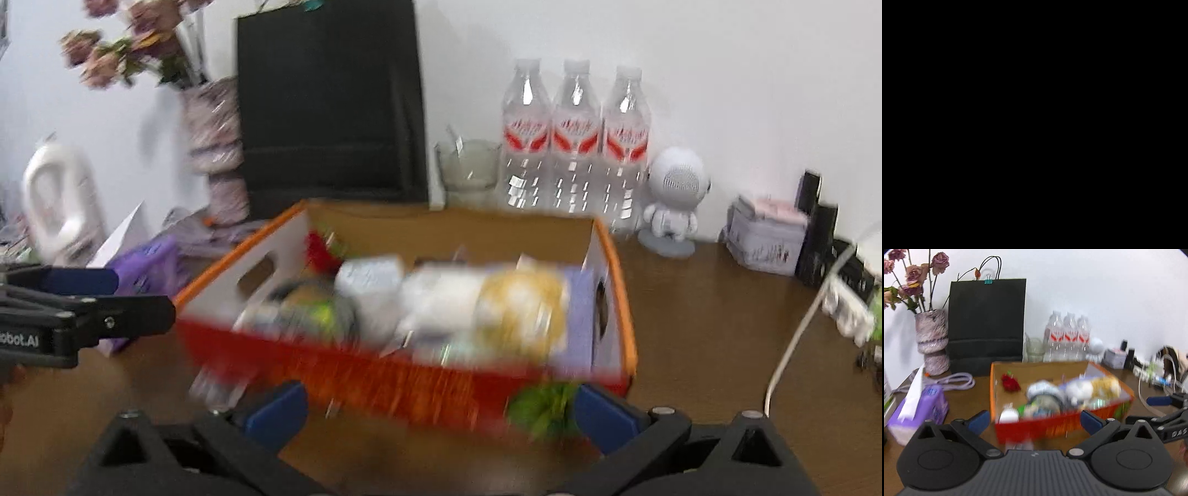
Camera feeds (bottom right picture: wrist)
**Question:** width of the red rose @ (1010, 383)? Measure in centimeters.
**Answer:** 4.2 centimeters

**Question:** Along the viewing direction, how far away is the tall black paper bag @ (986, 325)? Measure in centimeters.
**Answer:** 40.8 centimeters

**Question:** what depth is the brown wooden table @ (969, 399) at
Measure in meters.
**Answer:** 0.352 meters

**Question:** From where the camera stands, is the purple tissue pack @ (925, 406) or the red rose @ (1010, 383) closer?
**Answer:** the purple tissue pack

